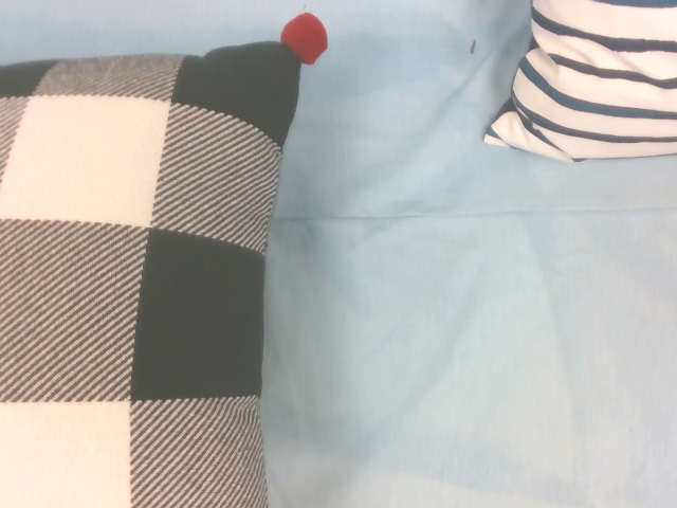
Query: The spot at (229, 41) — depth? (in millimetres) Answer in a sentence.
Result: The spot at (229, 41) has a depth from the camera of 459 mm.
